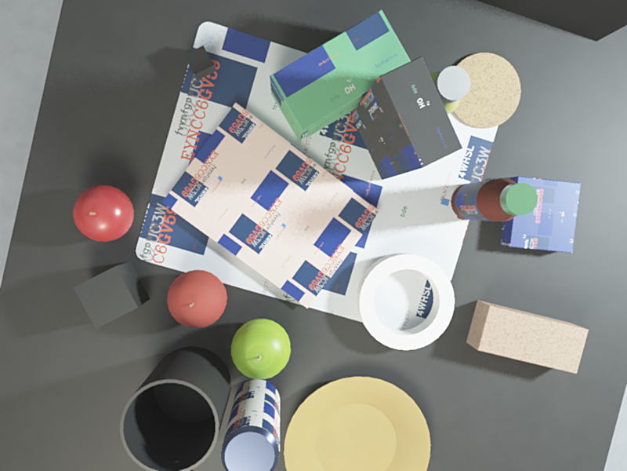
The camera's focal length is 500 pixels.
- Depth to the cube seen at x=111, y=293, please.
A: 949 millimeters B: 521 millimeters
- B
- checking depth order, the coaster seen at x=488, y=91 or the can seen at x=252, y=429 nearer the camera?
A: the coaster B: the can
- B
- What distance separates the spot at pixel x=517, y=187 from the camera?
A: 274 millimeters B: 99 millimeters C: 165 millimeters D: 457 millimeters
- D
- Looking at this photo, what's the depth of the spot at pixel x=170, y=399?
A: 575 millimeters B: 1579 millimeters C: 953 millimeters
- A
